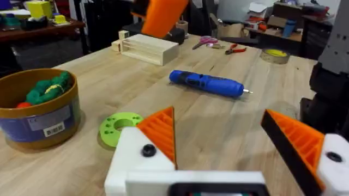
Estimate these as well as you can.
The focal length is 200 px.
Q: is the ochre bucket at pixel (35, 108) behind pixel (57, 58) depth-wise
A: No.
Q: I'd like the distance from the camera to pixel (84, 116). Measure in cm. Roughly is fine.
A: Close to 43 cm.
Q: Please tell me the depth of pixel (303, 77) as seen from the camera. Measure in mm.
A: The camera is 676 mm from pixel (303, 77).
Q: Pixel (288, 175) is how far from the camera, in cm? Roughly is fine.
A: Approximately 34 cm.
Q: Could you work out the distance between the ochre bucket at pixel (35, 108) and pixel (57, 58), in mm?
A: Best guess: 2879 mm.
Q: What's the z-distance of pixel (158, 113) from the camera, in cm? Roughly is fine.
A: I'd estimate 18 cm.
